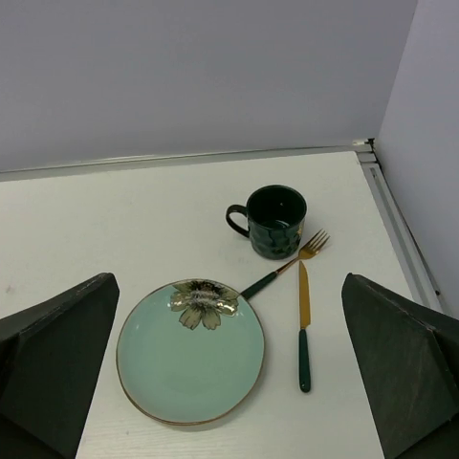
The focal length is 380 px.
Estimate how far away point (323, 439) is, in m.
0.437
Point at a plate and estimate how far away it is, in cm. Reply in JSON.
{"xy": [190, 349], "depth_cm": 51.3}
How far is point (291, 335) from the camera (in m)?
0.519
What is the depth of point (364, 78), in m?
0.661
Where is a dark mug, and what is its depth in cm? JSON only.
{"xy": [275, 209], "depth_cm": 59.9}
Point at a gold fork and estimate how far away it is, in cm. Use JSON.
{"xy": [314, 246], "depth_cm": 60.3}
